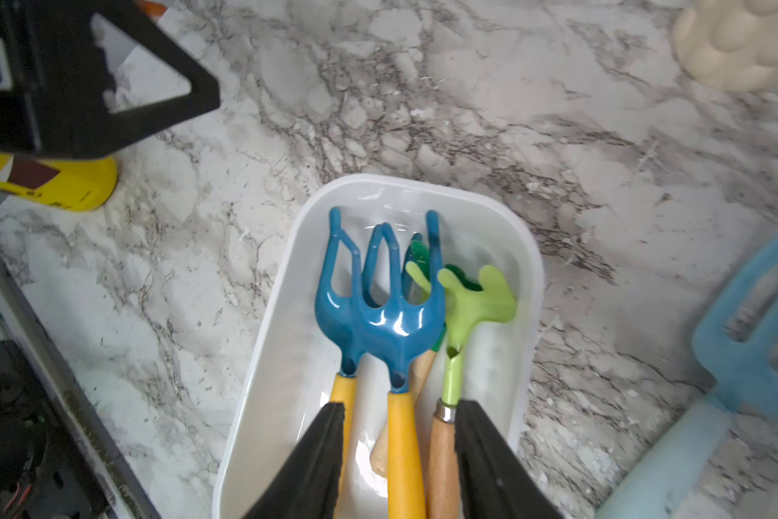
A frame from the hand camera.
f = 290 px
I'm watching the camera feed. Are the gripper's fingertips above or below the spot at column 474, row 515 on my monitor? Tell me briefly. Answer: The gripper's fingertips appear above the spot at column 474, row 515 in the picture.
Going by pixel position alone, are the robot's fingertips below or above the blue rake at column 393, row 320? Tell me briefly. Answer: The robot's fingertips appear below the blue rake at column 393, row 320 in the picture.
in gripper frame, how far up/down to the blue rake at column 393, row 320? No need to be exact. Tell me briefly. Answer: Move the gripper 4 centimetres down.
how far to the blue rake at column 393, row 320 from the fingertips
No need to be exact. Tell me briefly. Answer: About 10 centimetres from the blue rake at column 393, row 320.
